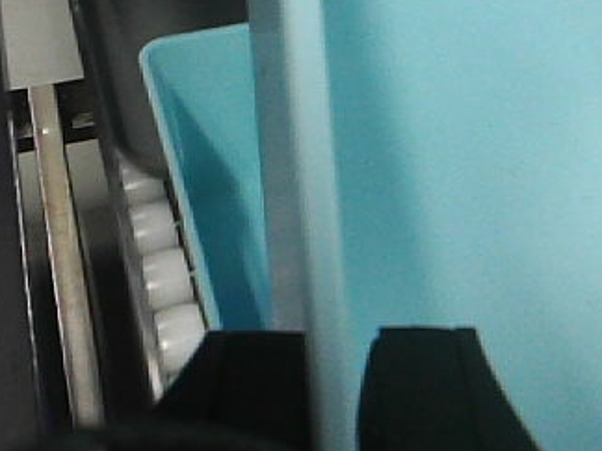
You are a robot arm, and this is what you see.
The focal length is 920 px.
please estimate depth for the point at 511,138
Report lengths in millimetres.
197 millimetres.
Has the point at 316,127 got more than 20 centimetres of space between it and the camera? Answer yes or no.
No.
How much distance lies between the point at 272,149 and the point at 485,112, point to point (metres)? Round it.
0.07 metres.
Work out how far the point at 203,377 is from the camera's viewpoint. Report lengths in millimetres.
103 millimetres.
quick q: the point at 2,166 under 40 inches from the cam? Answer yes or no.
Yes.
